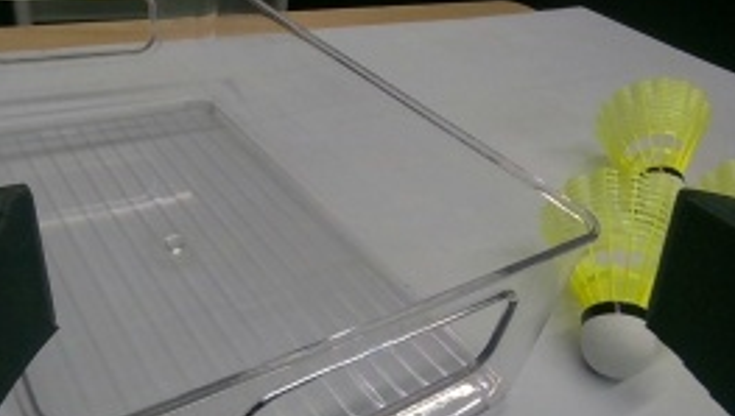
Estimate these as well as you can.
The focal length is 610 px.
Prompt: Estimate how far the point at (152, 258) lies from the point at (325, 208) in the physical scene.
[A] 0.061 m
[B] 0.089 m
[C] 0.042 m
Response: B

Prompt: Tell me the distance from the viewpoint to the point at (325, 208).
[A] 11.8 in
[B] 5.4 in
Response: A

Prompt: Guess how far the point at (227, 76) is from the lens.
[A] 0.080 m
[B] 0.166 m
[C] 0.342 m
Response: C

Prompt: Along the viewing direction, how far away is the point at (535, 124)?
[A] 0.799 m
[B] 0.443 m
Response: B

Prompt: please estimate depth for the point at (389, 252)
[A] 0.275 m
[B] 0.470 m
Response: A

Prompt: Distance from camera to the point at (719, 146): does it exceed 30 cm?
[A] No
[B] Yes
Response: B

